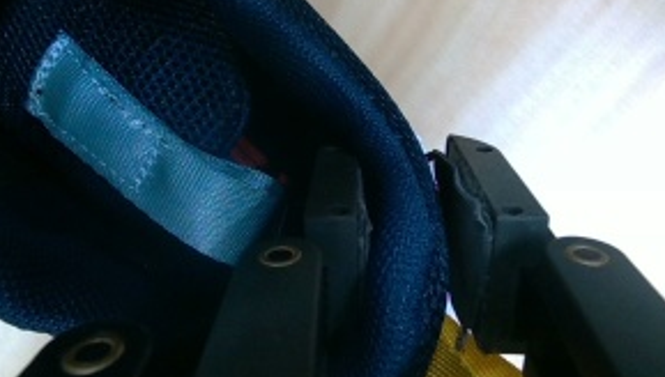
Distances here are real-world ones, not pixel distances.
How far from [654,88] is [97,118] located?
213mm

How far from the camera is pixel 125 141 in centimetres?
10.5

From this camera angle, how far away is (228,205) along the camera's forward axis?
0.345 feet

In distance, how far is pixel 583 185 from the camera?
8.03 inches

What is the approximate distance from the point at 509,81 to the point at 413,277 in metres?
0.148

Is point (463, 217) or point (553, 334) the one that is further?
point (463, 217)

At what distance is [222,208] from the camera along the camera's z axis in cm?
10.5

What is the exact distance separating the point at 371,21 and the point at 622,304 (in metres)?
0.170

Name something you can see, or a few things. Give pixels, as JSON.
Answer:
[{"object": "navy mesh collar", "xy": [125, 77]}]

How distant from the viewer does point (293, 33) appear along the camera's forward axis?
94 mm

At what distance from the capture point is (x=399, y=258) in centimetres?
8.8

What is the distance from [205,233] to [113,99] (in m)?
0.033

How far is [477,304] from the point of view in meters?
0.082

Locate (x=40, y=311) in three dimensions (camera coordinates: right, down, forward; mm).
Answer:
(-54, 23, 95)

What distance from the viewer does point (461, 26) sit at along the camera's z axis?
0.680 ft

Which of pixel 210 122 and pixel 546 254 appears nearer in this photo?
pixel 546 254

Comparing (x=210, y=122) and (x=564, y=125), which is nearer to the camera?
(x=210, y=122)

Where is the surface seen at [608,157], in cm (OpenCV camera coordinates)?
(11.8, -1.3, 20.4)
